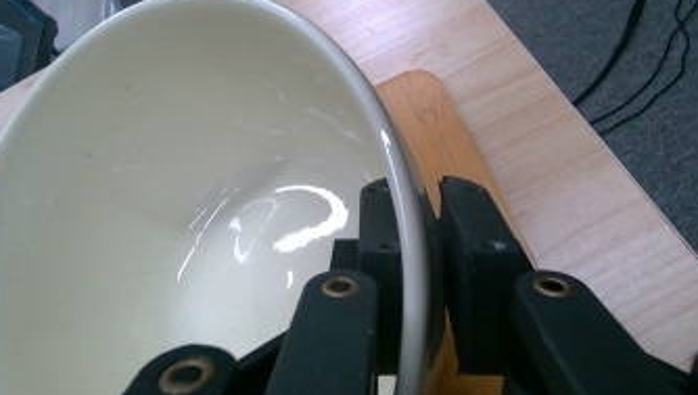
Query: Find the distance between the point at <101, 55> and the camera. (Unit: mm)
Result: 146 mm.
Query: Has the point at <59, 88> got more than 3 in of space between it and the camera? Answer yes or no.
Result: Yes.
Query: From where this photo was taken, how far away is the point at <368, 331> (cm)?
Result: 6.1 cm.
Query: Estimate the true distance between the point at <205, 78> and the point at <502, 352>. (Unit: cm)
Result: 13.0 cm.
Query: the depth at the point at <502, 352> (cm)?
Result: 7.4 cm.
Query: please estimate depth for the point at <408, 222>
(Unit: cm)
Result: 7.8 cm.
